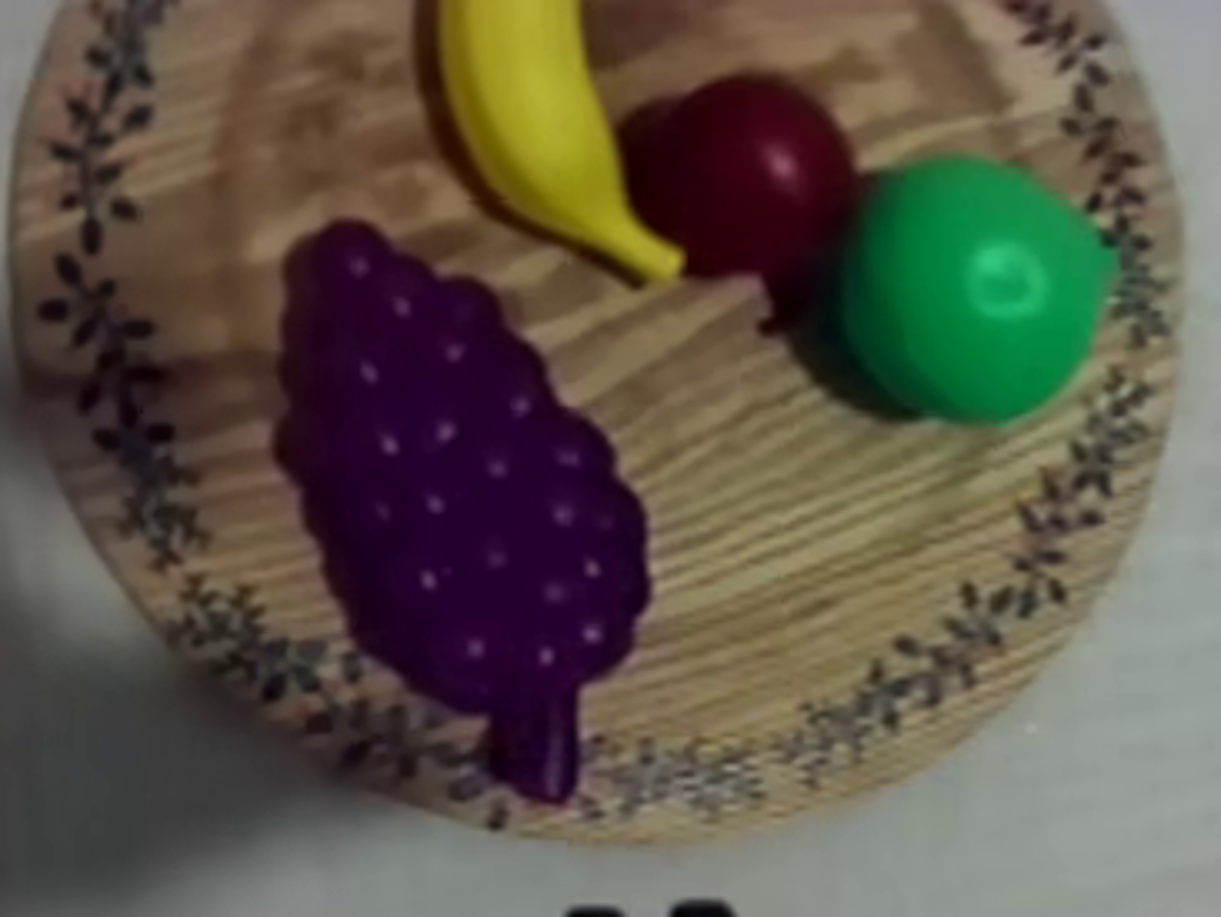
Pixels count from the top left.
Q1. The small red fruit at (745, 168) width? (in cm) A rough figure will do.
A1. 6 cm

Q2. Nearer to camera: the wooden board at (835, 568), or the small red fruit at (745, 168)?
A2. the small red fruit

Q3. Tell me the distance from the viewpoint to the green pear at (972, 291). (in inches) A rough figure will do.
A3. 12 in

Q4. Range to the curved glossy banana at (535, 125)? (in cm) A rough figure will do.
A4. 30 cm

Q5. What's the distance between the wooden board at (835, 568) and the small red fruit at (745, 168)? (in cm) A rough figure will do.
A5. 11 cm

